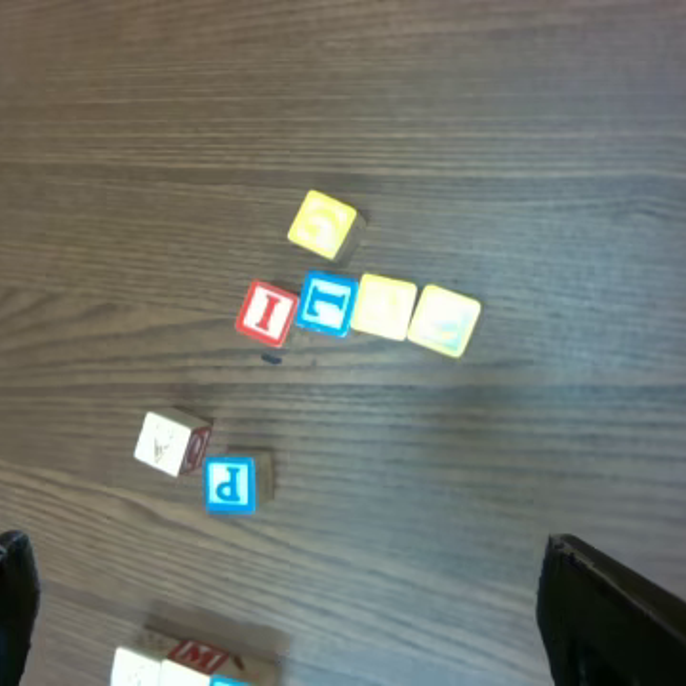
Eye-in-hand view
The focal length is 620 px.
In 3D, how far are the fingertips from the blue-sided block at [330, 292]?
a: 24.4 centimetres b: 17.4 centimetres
a
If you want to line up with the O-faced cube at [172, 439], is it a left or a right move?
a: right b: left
b
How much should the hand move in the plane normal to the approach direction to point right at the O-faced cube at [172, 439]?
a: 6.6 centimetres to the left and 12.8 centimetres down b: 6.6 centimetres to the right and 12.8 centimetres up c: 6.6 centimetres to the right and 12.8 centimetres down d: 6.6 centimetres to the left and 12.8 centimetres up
a
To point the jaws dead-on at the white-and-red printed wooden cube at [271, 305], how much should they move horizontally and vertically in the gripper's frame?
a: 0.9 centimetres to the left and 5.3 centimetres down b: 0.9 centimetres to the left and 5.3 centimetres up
a
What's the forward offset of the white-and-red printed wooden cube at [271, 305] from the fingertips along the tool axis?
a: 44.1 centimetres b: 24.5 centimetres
b
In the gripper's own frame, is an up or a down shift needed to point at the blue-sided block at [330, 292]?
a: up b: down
b
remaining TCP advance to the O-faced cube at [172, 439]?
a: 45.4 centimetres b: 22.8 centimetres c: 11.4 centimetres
b
